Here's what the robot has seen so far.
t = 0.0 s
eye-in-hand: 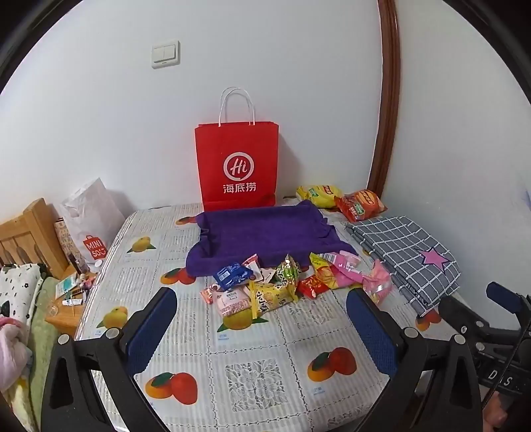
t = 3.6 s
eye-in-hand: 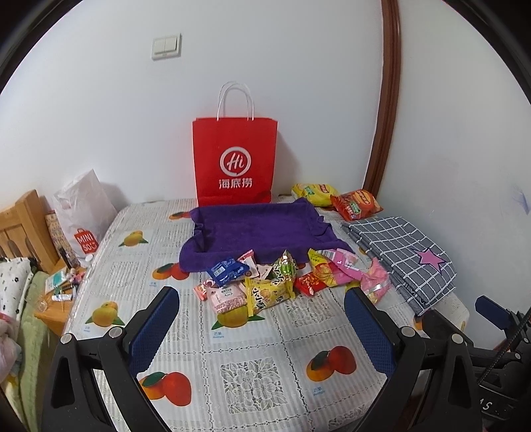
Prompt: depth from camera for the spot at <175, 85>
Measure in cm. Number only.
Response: 45.3

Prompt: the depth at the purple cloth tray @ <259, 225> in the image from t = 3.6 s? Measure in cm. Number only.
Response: 54.7

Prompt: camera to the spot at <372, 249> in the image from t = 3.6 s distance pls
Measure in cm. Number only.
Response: 45.8

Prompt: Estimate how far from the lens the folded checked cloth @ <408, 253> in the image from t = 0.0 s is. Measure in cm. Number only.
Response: 43.8

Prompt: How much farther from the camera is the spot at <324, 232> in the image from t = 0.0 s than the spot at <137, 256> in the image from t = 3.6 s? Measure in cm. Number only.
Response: 10.1

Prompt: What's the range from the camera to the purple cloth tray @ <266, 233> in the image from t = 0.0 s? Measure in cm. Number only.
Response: 54.4

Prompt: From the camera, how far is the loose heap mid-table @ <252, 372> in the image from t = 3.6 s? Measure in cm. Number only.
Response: 23.6

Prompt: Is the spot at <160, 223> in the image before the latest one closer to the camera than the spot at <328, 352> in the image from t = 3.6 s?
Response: No

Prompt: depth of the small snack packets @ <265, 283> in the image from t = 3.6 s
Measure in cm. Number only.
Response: 33.3

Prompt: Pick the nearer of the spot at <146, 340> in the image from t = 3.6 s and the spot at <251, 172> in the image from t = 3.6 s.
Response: spot at <146, 340> in the image from t = 3.6 s

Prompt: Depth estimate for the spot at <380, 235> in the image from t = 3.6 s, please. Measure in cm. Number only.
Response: 51.2

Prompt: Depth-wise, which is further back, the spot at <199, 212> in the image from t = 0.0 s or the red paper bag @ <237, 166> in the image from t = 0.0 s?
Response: spot at <199, 212> in the image from t = 0.0 s

